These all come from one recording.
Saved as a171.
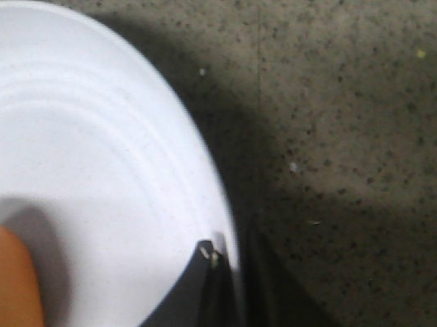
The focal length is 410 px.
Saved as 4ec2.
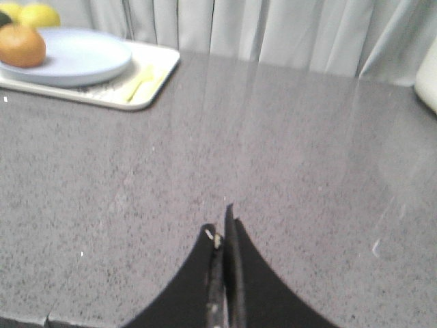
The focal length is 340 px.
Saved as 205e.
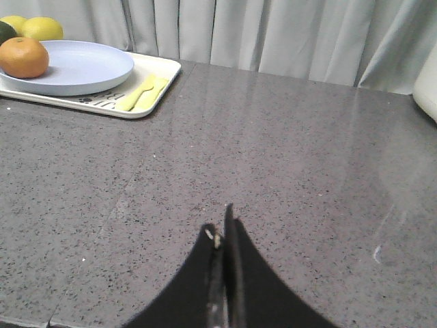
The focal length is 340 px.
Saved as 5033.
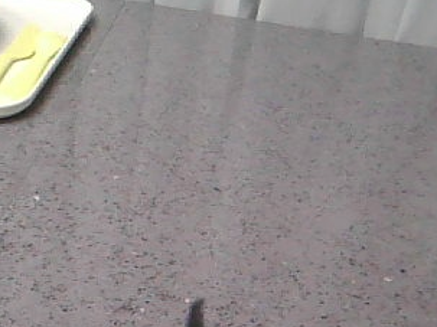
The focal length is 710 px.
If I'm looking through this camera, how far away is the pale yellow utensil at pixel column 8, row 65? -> That's 0.57 m.
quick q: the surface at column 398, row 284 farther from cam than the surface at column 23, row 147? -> No
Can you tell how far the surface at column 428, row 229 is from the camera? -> 0.47 m from the camera.
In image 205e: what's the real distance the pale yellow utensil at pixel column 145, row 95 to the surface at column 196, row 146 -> About 0.17 m apart.
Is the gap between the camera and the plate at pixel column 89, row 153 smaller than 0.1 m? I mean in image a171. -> No
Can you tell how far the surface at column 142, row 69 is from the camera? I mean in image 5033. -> I'd say 0.62 m.
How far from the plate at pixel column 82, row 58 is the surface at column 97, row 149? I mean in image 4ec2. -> It comes to 0.31 m.
